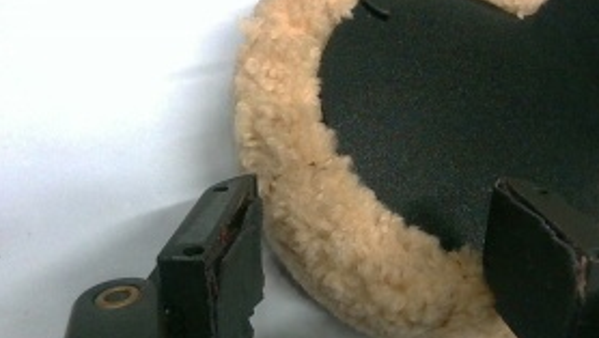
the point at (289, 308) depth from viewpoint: 115 mm
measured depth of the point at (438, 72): 121 mm
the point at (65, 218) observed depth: 115 mm
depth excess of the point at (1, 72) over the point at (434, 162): 25 mm
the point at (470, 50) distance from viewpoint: 129 mm
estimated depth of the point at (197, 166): 129 mm
